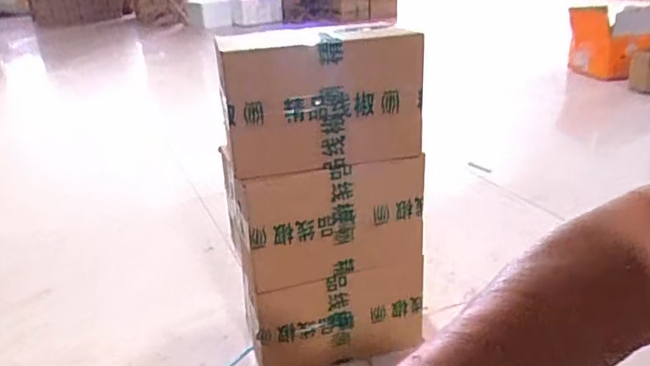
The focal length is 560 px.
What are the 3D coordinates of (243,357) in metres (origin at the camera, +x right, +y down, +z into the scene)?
(-0.134, 0.287, 0.925)

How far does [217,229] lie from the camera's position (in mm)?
1216

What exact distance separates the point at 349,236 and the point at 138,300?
0.486 m

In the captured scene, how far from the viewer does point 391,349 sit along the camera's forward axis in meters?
0.914

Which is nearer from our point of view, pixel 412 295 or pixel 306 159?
pixel 306 159

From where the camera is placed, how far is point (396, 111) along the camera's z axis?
0.713 metres

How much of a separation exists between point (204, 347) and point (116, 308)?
21.0 cm

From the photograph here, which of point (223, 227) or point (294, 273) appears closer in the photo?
point (294, 273)

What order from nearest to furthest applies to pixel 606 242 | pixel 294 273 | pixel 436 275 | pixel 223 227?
pixel 606 242 → pixel 294 273 → pixel 436 275 → pixel 223 227

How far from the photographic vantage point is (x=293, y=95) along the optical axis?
28.37 inches

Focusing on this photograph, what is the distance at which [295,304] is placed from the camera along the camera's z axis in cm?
83.8

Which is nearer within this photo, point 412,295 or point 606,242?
point 606,242

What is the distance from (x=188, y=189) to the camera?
135.2cm

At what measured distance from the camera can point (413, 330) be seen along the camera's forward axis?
3.000ft

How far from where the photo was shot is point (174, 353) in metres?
0.937

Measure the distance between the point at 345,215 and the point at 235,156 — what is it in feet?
0.562

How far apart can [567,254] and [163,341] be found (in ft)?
2.661

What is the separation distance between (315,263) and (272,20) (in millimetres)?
1253

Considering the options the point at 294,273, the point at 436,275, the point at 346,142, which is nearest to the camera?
the point at 346,142

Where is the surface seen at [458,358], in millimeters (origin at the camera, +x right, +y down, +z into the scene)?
(56, 74, 238)

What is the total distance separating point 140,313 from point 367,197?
51.8 cm

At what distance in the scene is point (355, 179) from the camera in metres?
0.762

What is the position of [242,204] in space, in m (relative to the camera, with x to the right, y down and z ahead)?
(-0.116, 0.030, 0.785)
